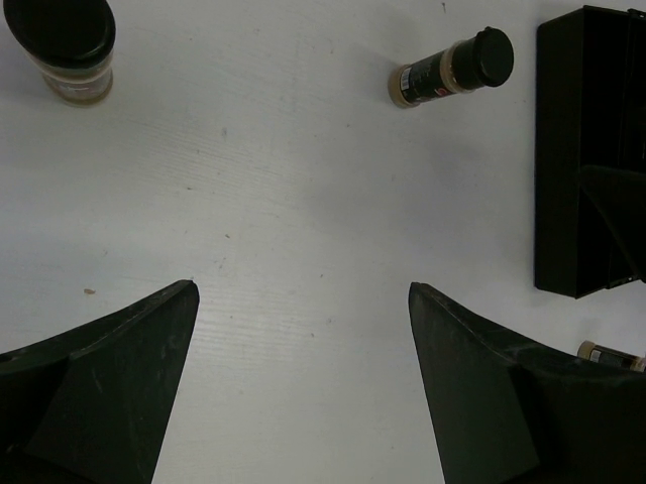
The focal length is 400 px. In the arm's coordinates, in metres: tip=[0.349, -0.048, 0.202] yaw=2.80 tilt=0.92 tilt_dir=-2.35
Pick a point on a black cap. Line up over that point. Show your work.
Black cap: pixel (482, 59)
Spot straight below the gripper: (195, 251)
Gap right in the image ≈ 0.178 m
Gap up in the image ≈ 0.141 m
Image right, in the arm's axes = (cos(yaw), sin(yaw)) = (cos(2.80), sin(2.80)) = (-0.942, 0.335)
Image up, in the arm's axes = (-sin(yaw), cos(yaw)) = (-0.335, -0.942)
Move = gap right × image right + gap up × image up = 0.178 × (-0.942, 0.335) + 0.141 × (-0.335, -0.942) = (-0.215, -0.073) m
New position = tip + move = (0.349, -0.048) + (-0.215, -0.073) = (0.134, -0.121) m
Distance to move = √((-0.215)² + (-0.073)²) = 0.227 m
Lined up before the move (within 0.02 m)? 0.227 ≥ 0.02, so no
